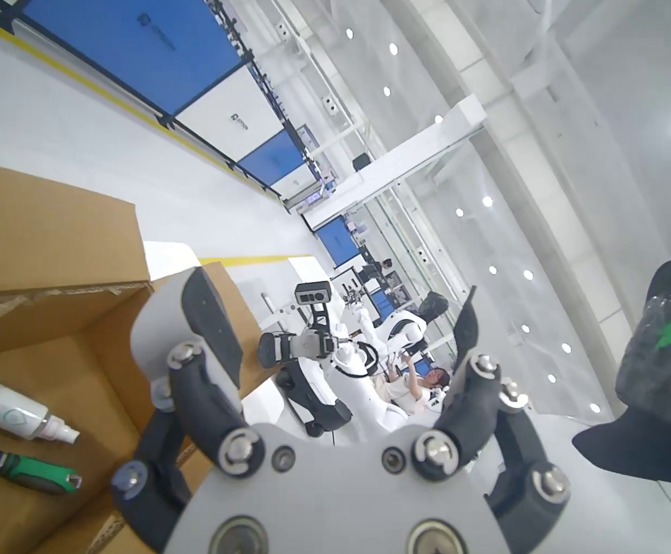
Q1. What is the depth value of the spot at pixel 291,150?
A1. 4027 mm

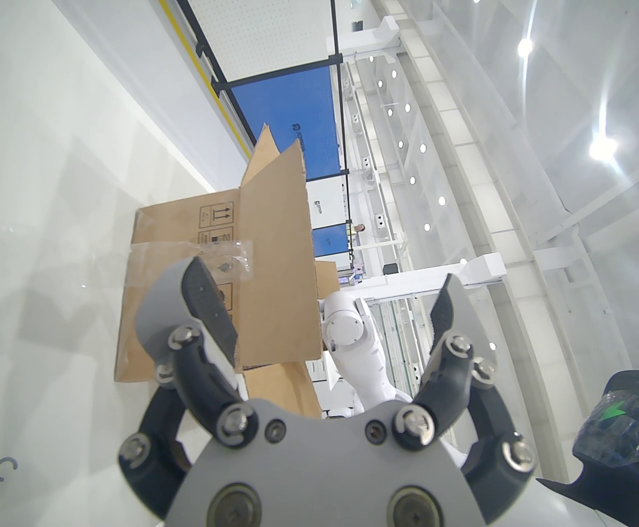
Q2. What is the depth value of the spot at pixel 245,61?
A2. 1907 mm

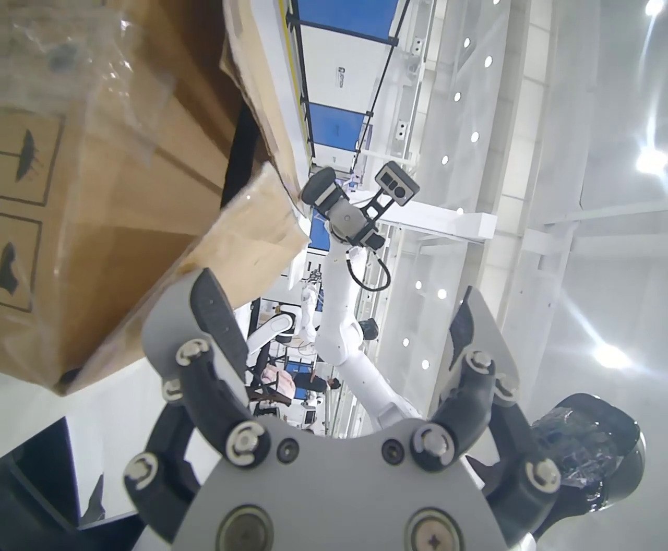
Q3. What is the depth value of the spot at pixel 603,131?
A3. 3224 mm

